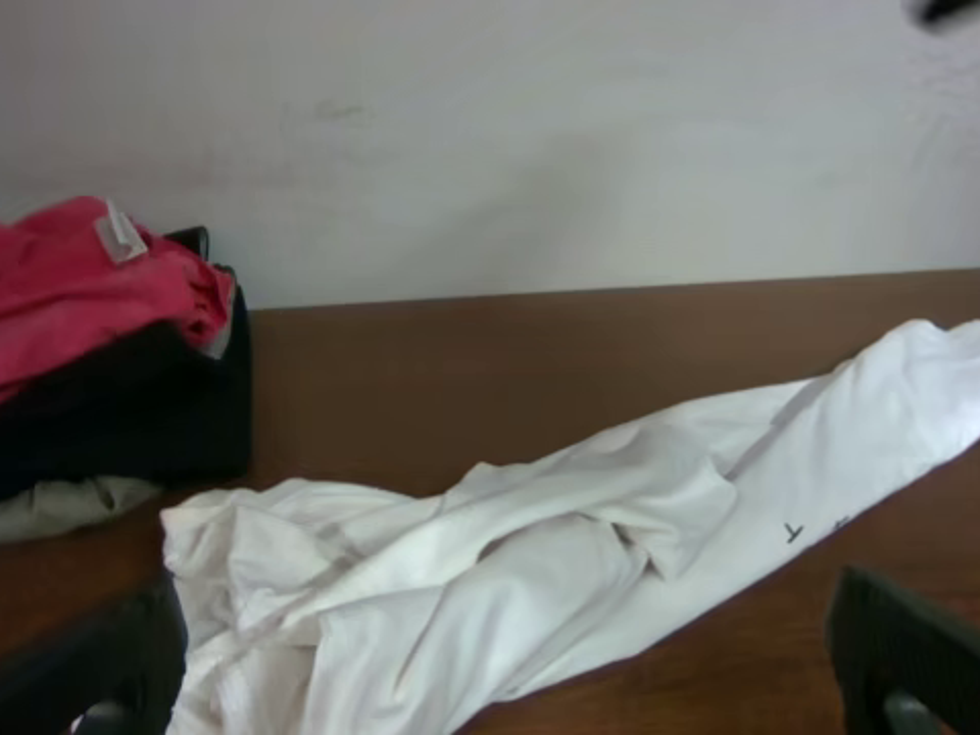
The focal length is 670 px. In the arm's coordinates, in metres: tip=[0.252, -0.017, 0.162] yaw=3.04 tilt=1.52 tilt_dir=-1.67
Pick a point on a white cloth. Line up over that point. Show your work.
White cloth: pixel (62, 507)
Spot straight below the gripper: below the picture
Offset right in the picture: about -0.230 m
Offset up in the picture: about 0.194 m
Picture right, in the arm's axes = (cos(yaw), sin(yaw)) = (cos(3.04), sin(3.04)) = (-0.995, 0.101)
Picture up, in the arm's axes = (-sin(yaw), cos(yaw)) = (-0.101, -0.995)
Move = offset right * picture right + offset up * picture up = -0.230 * (-0.995, 0.101) + 0.194 * (-0.101, -0.995) = (0.209, -0.216) m
Goal = tip + move = (0.252, -0.017) + (0.209, -0.216) = (0.461, -0.233) m
Distance to move = sqrt(0.209^2 + (-0.216)^2) = 0.301 m
Lined up before moving (within 0.02 m)? 0.301 >= 0.02, so no
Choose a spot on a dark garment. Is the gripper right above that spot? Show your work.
Dark garment: pixel (137, 411)
Spot straight below the gripper: below the picture
Offset right in the picture: about -0.214 m
Offset up in the picture: about 0.254 m
Picture right, in the arm's axes = (cos(yaw), sin(yaw)) = (cos(3.04), sin(3.04)) = (-0.995, 0.101)
Picture up, in the arm's axes = (-sin(yaw), cos(yaw)) = (-0.101, -0.995)
Move = offset right * picture right + offset up * picture up = -0.214 * (-0.995, 0.101) + 0.254 * (-0.101, -0.995) = (0.187, -0.274) m
Goal = tip + move = (0.252, -0.017) + (0.187, -0.274) = (0.439, -0.291) m
Distance to move = sqrt(0.187^2 + (-0.274)^2) = 0.332 m
Lined up (within 0.02 m)? 0.332 >= 0.02, so no
